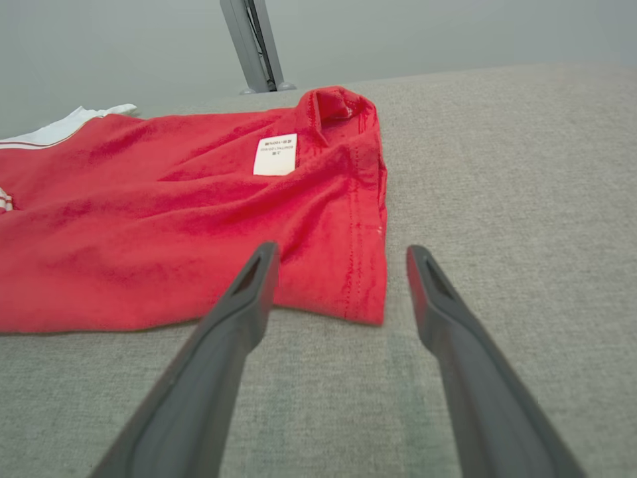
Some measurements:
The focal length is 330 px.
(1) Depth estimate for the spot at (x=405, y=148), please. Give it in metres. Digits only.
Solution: 0.230
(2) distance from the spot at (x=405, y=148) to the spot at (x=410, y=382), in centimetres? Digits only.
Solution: 16.1
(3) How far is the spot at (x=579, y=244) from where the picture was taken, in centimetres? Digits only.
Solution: 15.7
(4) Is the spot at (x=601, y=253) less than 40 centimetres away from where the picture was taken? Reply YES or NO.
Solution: YES.
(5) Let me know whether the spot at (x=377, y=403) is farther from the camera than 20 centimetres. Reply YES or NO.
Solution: NO.
